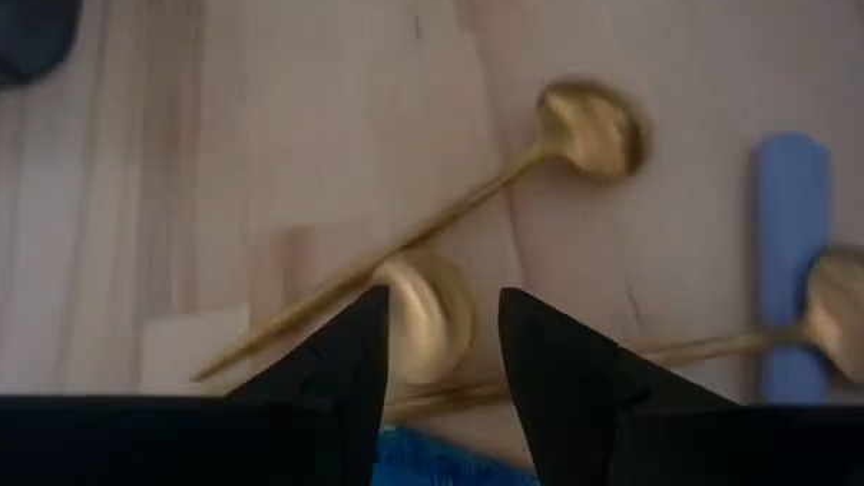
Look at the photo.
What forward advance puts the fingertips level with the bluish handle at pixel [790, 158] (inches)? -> Close to 2 inches.
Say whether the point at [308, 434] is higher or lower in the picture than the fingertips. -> The point at [308, 434] is lower in the picture.
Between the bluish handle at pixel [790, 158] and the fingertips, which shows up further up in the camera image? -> The bluish handle at pixel [790, 158] is further up in the camera image.
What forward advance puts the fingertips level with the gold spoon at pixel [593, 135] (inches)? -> Close to 2 inches.
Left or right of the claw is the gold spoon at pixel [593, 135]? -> Pretty sure it's right.
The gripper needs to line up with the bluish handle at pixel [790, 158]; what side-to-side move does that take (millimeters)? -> From here, 107 millimeters right.
